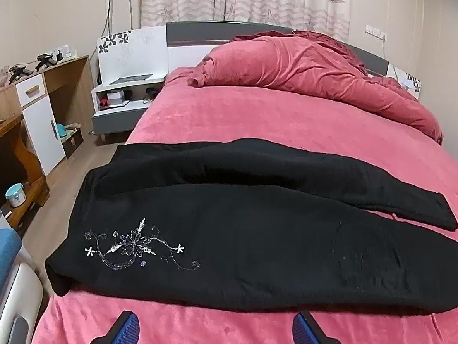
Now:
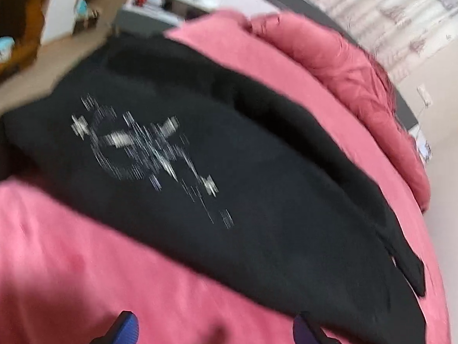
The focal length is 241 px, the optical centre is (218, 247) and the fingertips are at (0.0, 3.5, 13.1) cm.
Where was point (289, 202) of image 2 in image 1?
[246, 230]
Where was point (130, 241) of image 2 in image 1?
[140, 301]
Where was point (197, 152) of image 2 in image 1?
[166, 231]
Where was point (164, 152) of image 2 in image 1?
[143, 243]
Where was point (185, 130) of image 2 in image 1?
[154, 222]
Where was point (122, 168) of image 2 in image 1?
[121, 263]
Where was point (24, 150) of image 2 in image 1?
[67, 275]
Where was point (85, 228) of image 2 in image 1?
[113, 302]
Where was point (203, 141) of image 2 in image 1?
[167, 221]
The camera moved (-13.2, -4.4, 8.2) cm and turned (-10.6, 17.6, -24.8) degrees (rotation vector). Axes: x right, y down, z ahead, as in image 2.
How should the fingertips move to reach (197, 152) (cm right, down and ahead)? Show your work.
Same point in image 1: (166, 231)
Lens distortion: small
With the camera's turn undone = (166, 231) rotated by (10.6, -17.6, 24.8) degrees = (103, 140)
Parallax in x = 103 - 197 = -94 px
Pixels from centre = 103 - 218 = -115 px
Depth = (focal length * move right - pixels from centre * move ahead) / parallax = (241 * (-13.2) - (-115) * 8.2) / (-94) = (-3181.2 - (-943)) / (-94) = -2238.2 / (-94) = 23.8 cm
Right of the camera ~ -2.2 cm
Down from the camera ~ -9.9 cm
Offset = (right, down, depth) - fingertips = (-2.2, -9.9, 23.8) - (0.0, 3.5, 13.1) = (-2.2, -13.4, 10.7) cm
Between the fingers? no
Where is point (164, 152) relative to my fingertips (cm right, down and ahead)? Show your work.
Same point in image 1: (143, 243)
Lens distortion: small
With the camera's turn undone = (143, 243) rotated by (10.6, -17.6, 24.8) degrees = (69, 139)
Parallax in x = 69 - 164 = -95 px
Pixels from centre = 69 - 218 = -149 px
Depth = (focal length * move right - pixels from centre * move ahead) / parallax = (241 * (-13.2) - (-149) * 8.2) / (-95) = (-3181.2 - (-1221.8)) / (-95) = -1959.4 / (-95) = 20.6 cm
Right of the camera ~ -4.9 cm
Down from the camera ~ -8.7 cm
Offset = (right, down, depth) - fingertips = (-4.9, -8.7, 20.6) - (0.0, 3.5, 13.1) = (-4.9, -12.2, 7.5) cm
Between the fingers? no
